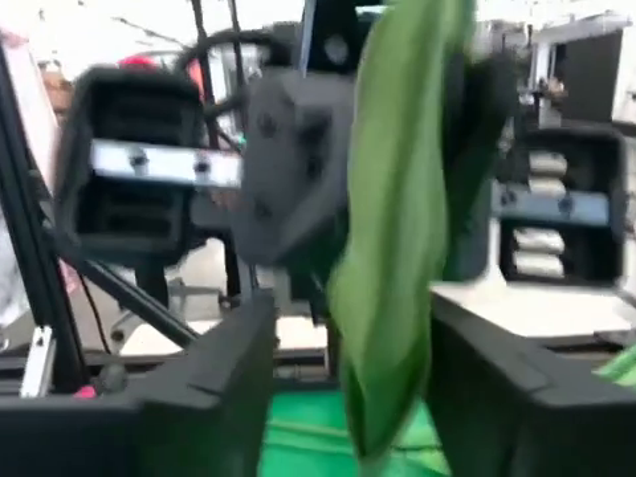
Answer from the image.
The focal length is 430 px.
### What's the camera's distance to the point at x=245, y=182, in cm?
12.0cm.

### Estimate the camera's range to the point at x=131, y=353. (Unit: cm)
61.9cm.

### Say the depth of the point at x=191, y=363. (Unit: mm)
65mm.

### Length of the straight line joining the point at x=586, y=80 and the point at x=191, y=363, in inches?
180.7in.

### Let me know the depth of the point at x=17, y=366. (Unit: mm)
594mm.

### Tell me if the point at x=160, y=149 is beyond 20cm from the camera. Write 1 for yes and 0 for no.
0

